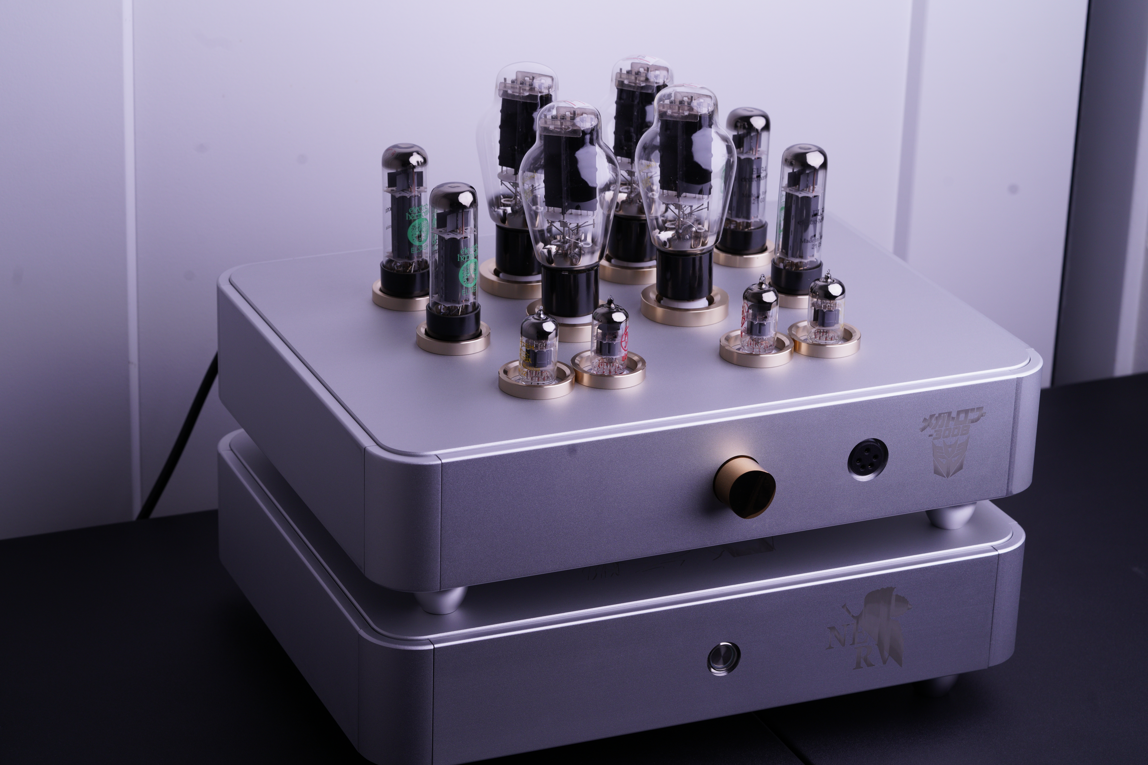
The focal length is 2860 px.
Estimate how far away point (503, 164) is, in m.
1.76
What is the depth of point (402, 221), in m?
1.79
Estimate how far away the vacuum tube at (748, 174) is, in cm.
189.9
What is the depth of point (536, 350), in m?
1.65
